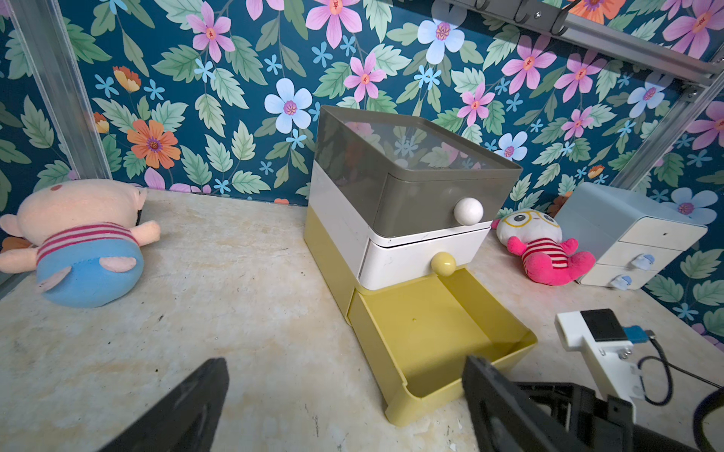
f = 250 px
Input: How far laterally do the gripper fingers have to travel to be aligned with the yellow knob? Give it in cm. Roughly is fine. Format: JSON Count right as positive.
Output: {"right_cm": 11}
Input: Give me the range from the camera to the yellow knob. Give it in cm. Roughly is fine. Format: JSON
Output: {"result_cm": 31}
